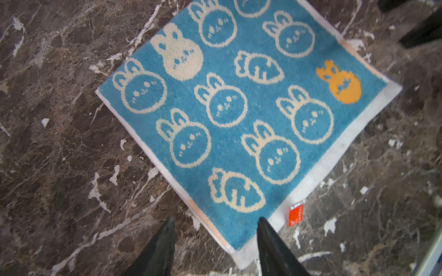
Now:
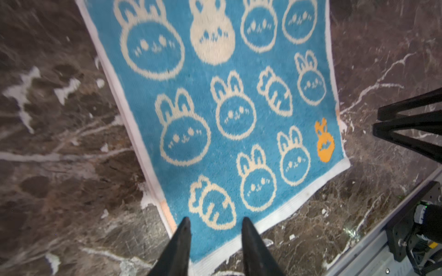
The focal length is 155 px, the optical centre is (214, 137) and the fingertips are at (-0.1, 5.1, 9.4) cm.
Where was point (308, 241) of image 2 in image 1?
[391, 185]
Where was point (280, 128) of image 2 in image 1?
[277, 95]
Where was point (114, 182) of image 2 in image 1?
[168, 219]
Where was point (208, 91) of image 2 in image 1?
[194, 99]
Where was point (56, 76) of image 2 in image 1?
[106, 170]
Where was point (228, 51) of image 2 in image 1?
[199, 61]
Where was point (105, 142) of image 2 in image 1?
[150, 194]
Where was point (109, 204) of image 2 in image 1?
[173, 237]
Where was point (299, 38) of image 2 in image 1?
[260, 9]
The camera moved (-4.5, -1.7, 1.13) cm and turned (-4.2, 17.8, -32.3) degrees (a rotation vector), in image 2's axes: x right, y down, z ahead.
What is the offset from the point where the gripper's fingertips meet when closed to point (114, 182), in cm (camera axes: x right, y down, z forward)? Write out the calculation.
Match in image 1: (168, 219)
Lens distortion: small, but non-square pixels can throw off triangulation
Estimated depth: about 13.5 cm
Right of the camera: about -8.7 cm
Down from the camera: about 3.6 cm
From the fingertips = (right, down, depth) - fingertips = (-8.7, 3.6, 13.5) - (-0.1, 5.1, 9.4) = (-8.6, -1.5, 4.1) cm
Between the fingers? no
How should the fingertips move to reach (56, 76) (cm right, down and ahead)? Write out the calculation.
Match in image 1: (106, 170)
Lens distortion: small
Corrected for the turn = (106, 170) rotated by (4.2, -17.8, 32.3) degrees = (15, 67)
Disparity in x = 15 - 56 = -41 px
Pixels from centre = 15 - 214 = -199 px
Depth = (focal length * move right - pixels from centre * move ahead) / disparity = (155 * (-4.5) - (-199) * 1.13) / (-41) = (-697.5 - (-224.87)) / (-41) = -472.63 / (-41) = 11.5 cm
Right of the camera: about -11.8 cm
Down from the camera: about -4.3 cm
From the fingertips = (right, down, depth) - fingertips = (-11.8, -4.3, 11.5) - (-0.1, 5.1, 9.4) = (-11.7, -9.4, 2.1) cm
Between the fingers? no
